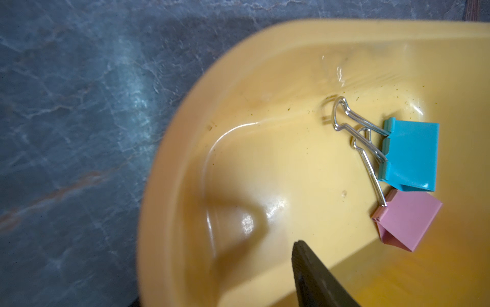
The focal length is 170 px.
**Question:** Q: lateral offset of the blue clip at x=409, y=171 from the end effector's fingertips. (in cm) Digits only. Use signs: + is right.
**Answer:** 13.3

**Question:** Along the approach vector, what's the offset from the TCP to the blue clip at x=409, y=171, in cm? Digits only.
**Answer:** 5.4

